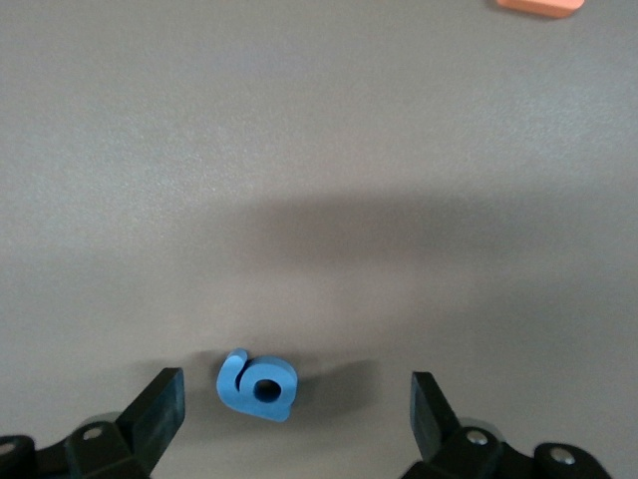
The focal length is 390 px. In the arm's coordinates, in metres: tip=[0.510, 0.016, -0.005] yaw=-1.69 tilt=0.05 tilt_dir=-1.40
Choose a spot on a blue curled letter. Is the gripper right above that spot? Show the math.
Blue curled letter: pixel (257, 386)
Spot straight below the gripper: (297, 389)
Offset right in the picture ≈ -0.017 m
Offset up in the picture ≈ 0.001 m
Picture right, in the arm's axes = (cos(yaw), sin(yaw)) = (cos(-1.69), sin(-1.69)) = (-0.119, -0.993)
Picture up, in the arm's axes = (-sin(yaw), cos(yaw)) = (0.993, -0.119)
Move = offset right × picture right + offset up × picture up = -0.017 × (-0.119, -0.993) + 0.001 × (0.993, -0.119) = (0.003, 0.017) m
Goal = tip + move = (0.510, 0.016) + (0.003, 0.017) = (0.513, 0.033) m
Length of the move = √(0.003² + 0.017²) = 0.017 m
Lined up (within 0.02 m)? 0.017 < 0.02, so yes
